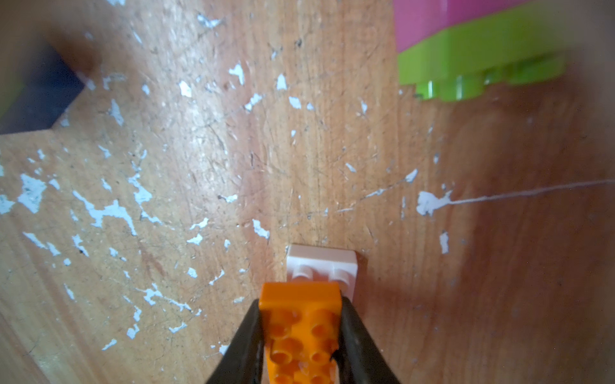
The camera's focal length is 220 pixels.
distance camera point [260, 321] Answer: The camera is 0.082 m from point [260, 321].
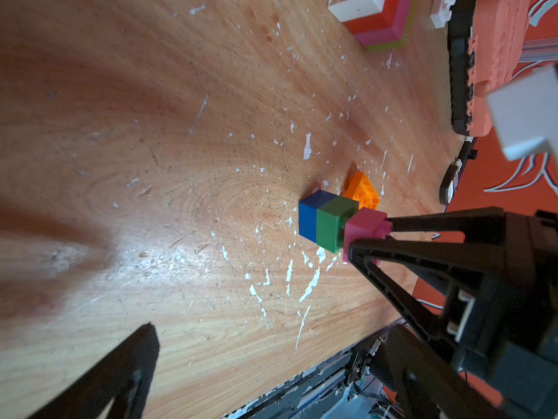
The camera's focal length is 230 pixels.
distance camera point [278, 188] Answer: The camera is 0.176 m from point [278, 188].
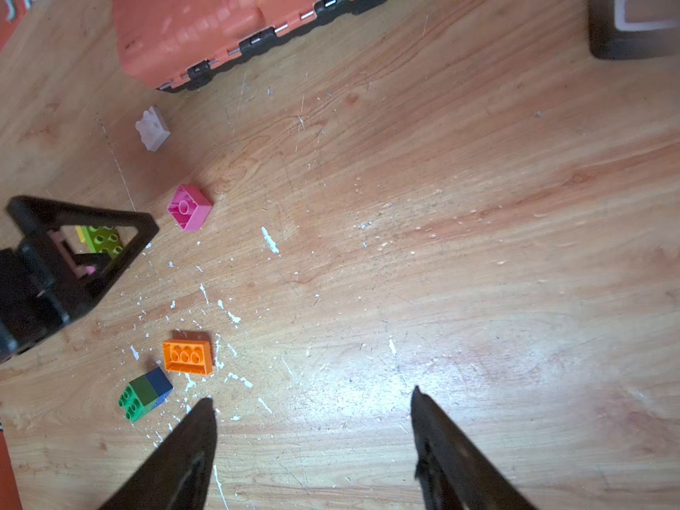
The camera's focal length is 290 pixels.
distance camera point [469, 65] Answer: The camera is 0.203 m from point [469, 65].
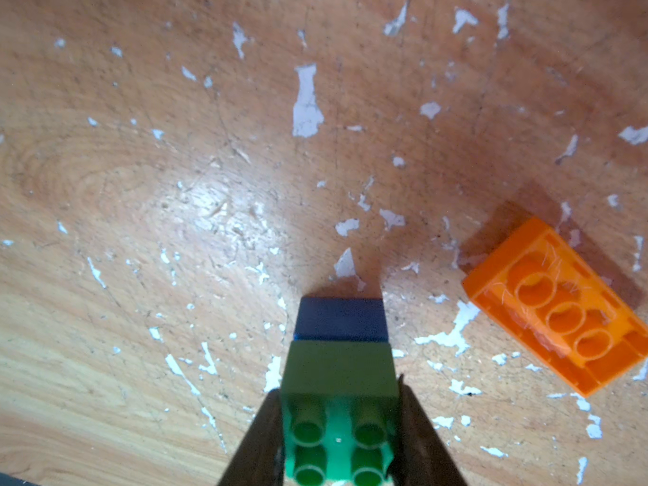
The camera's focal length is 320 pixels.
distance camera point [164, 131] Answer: The camera is 0.103 m from point [164, 131].
